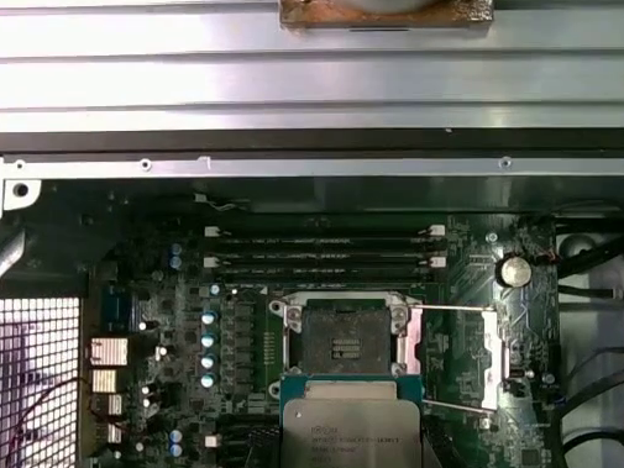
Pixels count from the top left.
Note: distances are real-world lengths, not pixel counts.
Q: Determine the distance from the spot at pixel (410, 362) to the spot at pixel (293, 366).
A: 7.7 cm.
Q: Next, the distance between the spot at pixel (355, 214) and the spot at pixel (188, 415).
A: 17.6 cm.
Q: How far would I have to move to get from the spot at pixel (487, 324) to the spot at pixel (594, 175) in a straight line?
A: 12.3 cm.
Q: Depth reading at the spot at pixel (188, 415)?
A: 32.5 cm.
